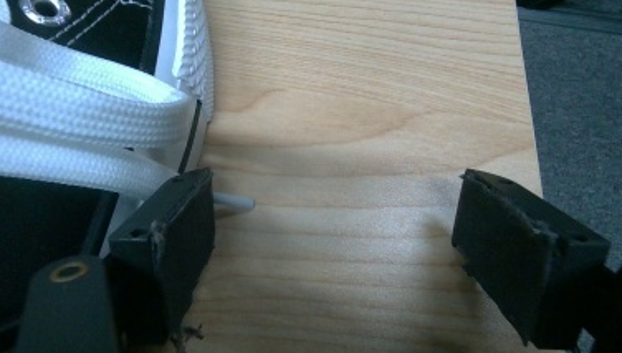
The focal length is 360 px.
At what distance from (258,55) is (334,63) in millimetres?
30

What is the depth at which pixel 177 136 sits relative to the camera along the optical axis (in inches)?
3.20

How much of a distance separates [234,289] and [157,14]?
0.267ft

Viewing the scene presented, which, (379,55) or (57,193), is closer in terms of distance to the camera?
(57,193)

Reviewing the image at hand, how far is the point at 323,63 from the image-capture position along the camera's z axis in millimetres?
140

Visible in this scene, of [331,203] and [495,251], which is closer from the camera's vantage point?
[495,251]

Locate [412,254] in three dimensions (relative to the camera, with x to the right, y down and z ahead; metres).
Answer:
(0.030, 0.023, 0.106)

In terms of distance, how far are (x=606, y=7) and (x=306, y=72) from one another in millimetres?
1375

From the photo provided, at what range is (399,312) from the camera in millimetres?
98

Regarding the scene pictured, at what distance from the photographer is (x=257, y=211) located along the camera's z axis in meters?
0.110

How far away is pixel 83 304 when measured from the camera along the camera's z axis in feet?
0.163

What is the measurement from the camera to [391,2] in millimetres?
158

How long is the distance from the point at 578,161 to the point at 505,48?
34.11 inches

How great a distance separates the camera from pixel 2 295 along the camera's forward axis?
6.5 cm

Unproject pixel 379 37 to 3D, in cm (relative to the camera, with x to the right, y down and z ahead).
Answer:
(2.8, -5.7, 14.7)

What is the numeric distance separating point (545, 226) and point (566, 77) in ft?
3.664

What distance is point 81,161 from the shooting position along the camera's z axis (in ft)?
0.232

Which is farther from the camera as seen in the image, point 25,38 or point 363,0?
point 363,0

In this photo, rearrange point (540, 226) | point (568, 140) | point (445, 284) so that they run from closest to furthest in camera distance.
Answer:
point (540, 226)
point (445, 284)
point (568, 140)

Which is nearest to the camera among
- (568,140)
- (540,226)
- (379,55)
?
(540,226)

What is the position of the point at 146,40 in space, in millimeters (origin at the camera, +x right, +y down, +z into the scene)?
(-45, -37, 97)

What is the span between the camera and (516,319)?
0.237ft

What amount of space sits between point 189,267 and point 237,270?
3.1 cm
